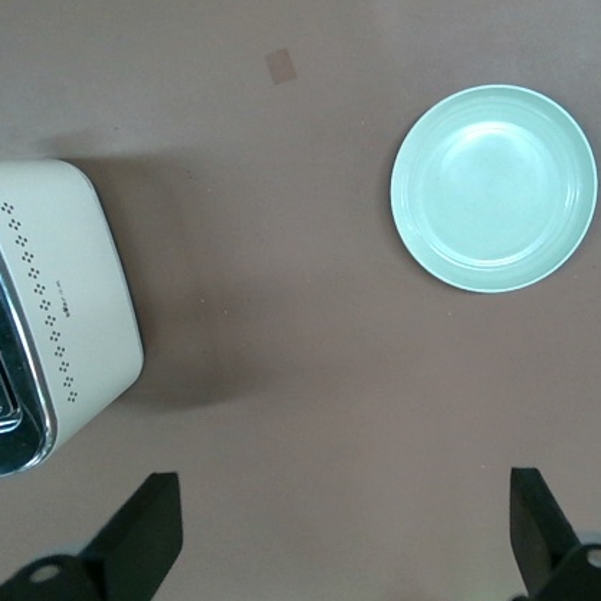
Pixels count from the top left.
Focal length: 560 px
Q: Answer left or right: which side of the plate @ <496, 168> is the hand on in the photo?
A: left
Q: Gripper stays still; the toaster moves. Left or right in the image to align?
A: right
Q: Toward the plate @ <496, 168> in the image: is the toaster moved up or down?
A: up
